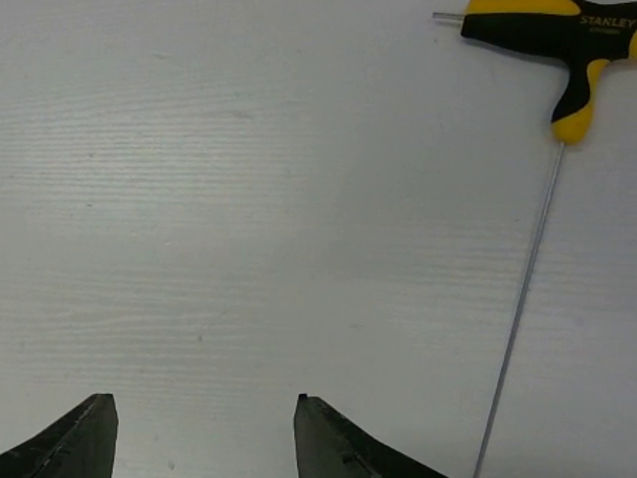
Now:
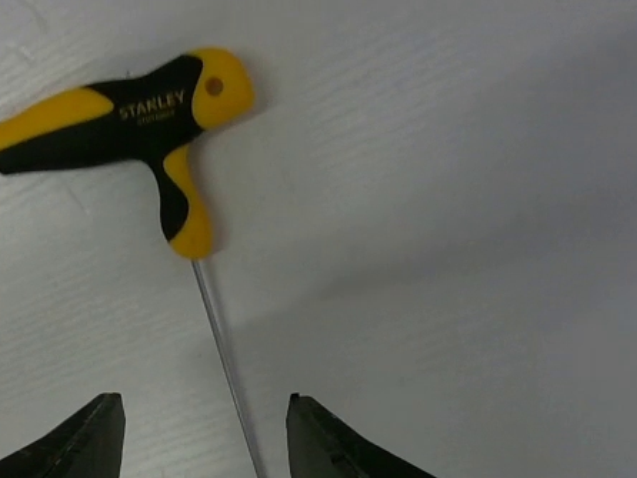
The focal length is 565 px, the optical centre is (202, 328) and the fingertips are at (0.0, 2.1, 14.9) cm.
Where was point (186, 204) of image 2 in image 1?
[587, 98]
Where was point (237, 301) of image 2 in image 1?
[567, 196]
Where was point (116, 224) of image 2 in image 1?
[512, 102]
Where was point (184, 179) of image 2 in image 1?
[593, 83]
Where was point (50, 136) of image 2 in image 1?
[520, 16]
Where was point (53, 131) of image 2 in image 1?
[525, 13]
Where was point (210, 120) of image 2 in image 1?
out of view
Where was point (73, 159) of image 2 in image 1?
[519, 43]
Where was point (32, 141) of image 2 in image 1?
[504, 15]
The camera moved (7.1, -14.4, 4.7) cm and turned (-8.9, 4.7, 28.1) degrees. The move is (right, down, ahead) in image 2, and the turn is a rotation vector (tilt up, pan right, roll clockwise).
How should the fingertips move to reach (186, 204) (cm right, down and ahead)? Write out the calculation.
Match in image 1: (587, 98)
Lens distortion: small
Corrected for the turn = (587, 98) rotated by (8.9, -4.7, -28.1) degrees = (379, -155)
Shift in y = -155 - 204 = -359 px
Pixels from centre = -155 - 328 = -483 px
Depth = (focal length * move down - pixels from centre * move ahead) / shift = (565 * (-14.4) - (-483) * 4.7) / (-359) = (-8136 - (-2270.1)) / (-359) = -5865.9 / (-359) = 16.3 cm
Right of the camera = (x - centre x) * depth / focal length = (186 - 202) * 16.3 / 565 = -0.5 cm
Down from the camera = (y - centre y) * depth / focal length = (204 - 328) * 16.3 / 565 = -3.6 cm
From the fingertips = (right, down, depth) - fingertips = (-0.5, -3.6, 16.3) - (0.0, 2.1, 14.9) = (-0.5, -5.7, 1.4) cm
Would closing now pinch that exact spot? no
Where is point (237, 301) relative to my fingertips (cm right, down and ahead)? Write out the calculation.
Match in image 1: (567, 196)
Lens distortion: small
Corrected for the turn = (567, 196) rotated by (8.9, -4.7, -28.1) degrees = (402, -43)
Shift in y = -43 - 301 = -344 px
Pixels from centre = -43 - 328 = -371 px
Depth = (focal length * move down - pixels from centre * move ahead) / shift = (565 * (-14.4) - (-371) * 4.7) / (-344) = (-8136 - (-1743.7)) / (-344) = -6392.3 / (-344) = 18.6 cm
Right of the camera = (x - centre x) * depth / focal length = (237 - 202) * 18.6 / 565 = 1.2 cm
Down from the camera = (y - centre y) * depth / focal length = (301 - 328) * 18.6 / 565 = -0.9 cm
From the fingertips = (right, down, depth) - fingertips = (1.2, -0.9, 18.6) - (0.0, 2.1, 14.9) = (1.2, -3.0, 3.7) cm
Would closing now pinch that exact spot? no
